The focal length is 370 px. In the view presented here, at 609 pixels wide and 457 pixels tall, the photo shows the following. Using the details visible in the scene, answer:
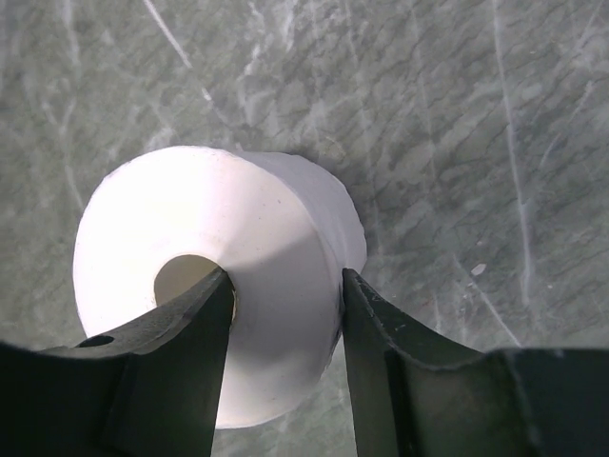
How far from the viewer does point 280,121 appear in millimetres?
226

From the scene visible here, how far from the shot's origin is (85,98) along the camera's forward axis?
0.257 meters

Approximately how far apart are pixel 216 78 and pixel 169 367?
7.89 inches

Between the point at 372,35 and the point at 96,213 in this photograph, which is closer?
the point at 96,213

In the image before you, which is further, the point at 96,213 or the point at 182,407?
the point at 96,213

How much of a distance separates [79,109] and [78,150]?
0.029 metres

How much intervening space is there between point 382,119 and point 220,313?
0.485ft

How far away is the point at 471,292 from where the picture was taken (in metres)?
0.217

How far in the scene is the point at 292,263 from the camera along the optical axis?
5.05 inches

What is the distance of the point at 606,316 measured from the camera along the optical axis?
0.662 feet

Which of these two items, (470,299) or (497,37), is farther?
(470,299)

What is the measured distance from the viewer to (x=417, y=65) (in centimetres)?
20.2

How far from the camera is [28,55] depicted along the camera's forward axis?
26.2 centimetres

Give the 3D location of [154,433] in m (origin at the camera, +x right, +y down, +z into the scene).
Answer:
(-0.029, 0.039, 0.071)

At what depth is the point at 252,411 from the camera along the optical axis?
14.0 cm

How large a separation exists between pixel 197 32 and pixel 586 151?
9.09 inches

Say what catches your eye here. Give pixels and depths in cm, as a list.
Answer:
- white roll (191, 229): 13.4 cm

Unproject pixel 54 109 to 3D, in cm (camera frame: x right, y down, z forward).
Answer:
(-17.8, -8.7, 26.5)
